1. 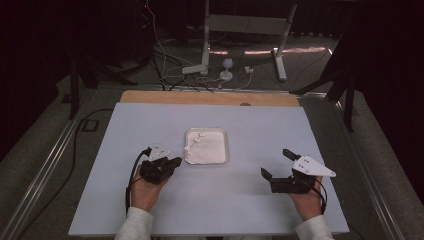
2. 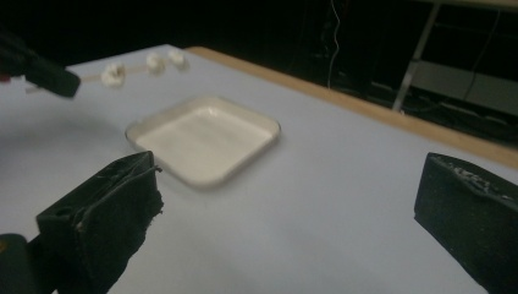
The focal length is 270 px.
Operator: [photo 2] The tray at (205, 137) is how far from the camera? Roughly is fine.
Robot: roughly 34 cm
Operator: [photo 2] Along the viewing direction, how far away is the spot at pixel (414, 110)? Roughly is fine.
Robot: roughly 170 cm
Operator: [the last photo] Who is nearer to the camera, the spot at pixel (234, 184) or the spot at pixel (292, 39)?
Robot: the spot at pixel (234, 184)
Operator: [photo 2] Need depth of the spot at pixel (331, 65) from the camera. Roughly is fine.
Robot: roughly 186 cm
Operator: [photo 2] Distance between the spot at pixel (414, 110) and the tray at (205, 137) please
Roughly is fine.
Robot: roughly 174 cm
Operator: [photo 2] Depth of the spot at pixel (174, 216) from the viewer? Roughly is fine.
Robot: roughly 24 cm
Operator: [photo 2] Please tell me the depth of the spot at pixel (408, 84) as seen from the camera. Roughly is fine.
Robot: roughly 156 cm
